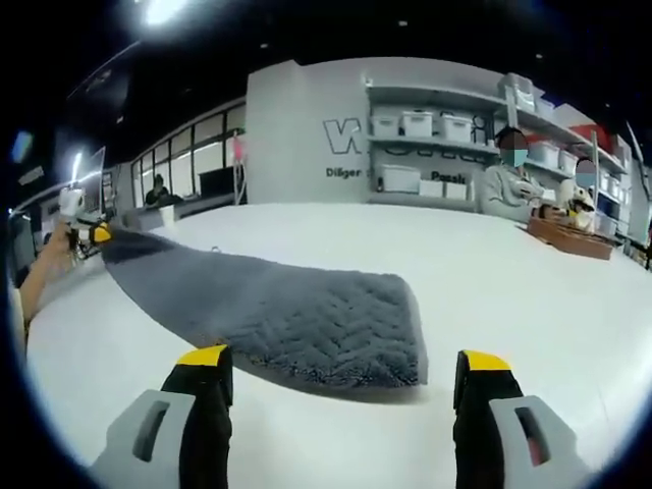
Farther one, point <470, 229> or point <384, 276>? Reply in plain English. As for point <470, 229> and point <384, 276>, the farther away is point <470, 229>.
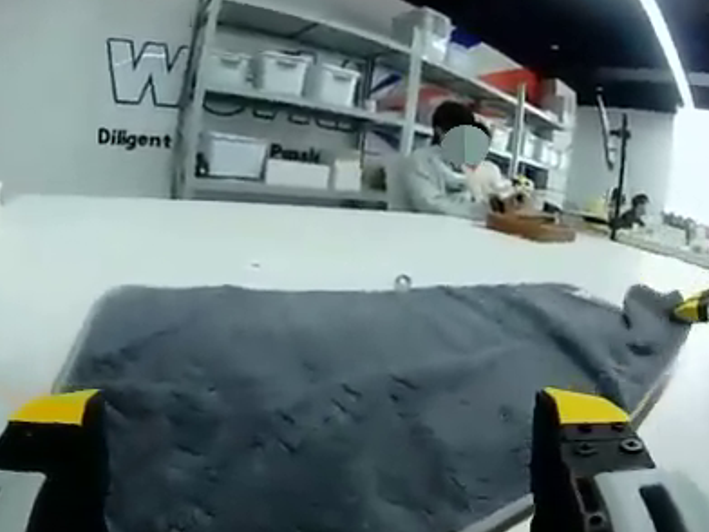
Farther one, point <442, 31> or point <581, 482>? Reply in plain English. As for point <442, 31> and point <581, 482>, the farther away is point <442, 31>.
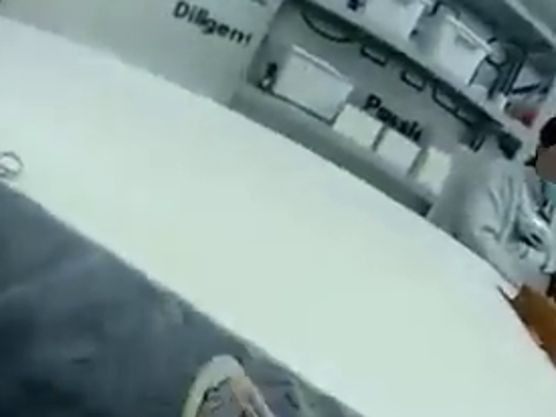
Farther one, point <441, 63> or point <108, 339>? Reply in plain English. As for point <441, 63> and point <108, 339>, the farther away is point <441, 63>.
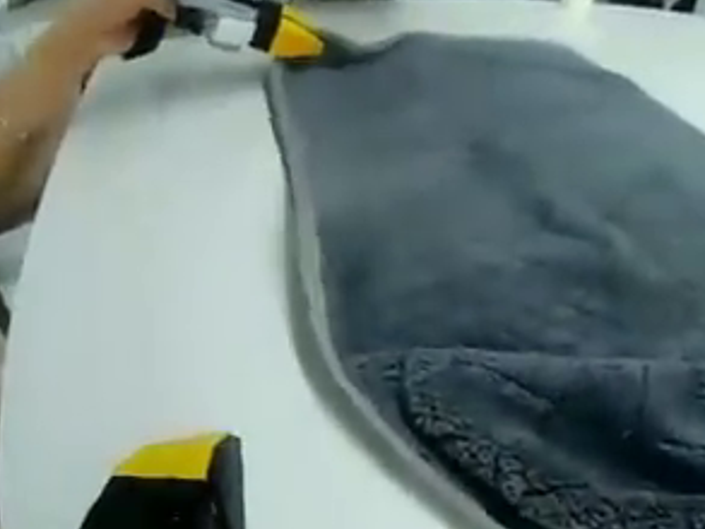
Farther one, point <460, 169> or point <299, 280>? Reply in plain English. As for point <460, 169> and point <299, 280>, the farther away is point <460, 169>.
